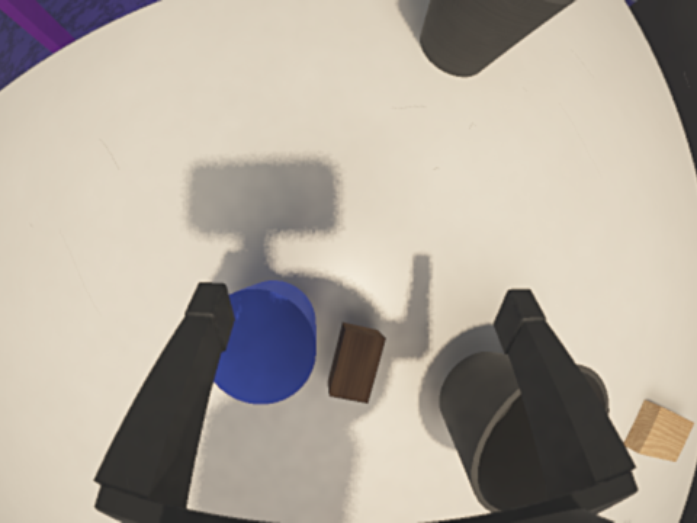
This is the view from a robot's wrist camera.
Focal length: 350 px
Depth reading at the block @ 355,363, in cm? about 17.6 cm
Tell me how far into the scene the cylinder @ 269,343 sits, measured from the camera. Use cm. about 13.3 cm
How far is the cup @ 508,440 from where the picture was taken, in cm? about 18.4 cm
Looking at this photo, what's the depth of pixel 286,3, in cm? about 19.6 cm
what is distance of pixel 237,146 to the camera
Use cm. about 19.3 cm
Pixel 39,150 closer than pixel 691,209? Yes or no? yes
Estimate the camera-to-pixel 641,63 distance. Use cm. about 22.9 cm
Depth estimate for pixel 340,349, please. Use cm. about 17.7 cm
